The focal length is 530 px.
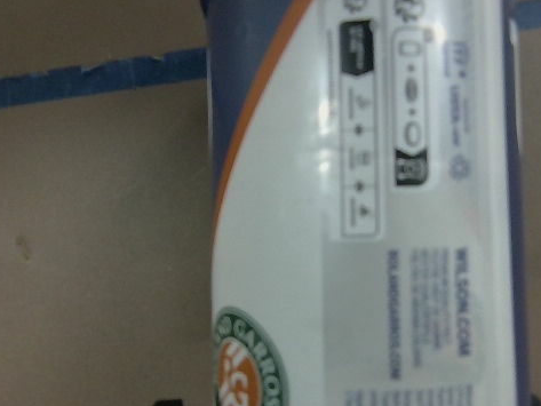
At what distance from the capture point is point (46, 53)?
7.38 inches

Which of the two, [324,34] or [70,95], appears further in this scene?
[70,95]

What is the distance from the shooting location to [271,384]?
4.09 inches

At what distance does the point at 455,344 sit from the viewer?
100mm

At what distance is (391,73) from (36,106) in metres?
0.132

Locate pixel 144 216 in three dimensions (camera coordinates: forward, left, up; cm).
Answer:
(18.2, 4.2, -0.5)

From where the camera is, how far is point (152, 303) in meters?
0.180

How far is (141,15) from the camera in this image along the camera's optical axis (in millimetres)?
188

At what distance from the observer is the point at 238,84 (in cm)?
11.0

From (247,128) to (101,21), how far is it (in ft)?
0.352

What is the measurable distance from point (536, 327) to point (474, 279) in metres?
0.098

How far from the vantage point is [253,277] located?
10.7 cm

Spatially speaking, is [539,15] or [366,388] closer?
[366,388]

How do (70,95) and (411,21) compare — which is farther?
(70,95)

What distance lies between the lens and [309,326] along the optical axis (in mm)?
101

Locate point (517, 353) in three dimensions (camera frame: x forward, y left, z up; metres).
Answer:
(0.110, -0.053, -0.032)

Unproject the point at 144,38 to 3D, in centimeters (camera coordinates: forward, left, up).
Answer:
(18.8, 4.3, 5.7)

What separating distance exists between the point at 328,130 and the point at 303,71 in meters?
0.013

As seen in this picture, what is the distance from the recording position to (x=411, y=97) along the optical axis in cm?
10.3

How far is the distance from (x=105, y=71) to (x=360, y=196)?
0.121 meters

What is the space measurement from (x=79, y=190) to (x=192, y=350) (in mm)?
66
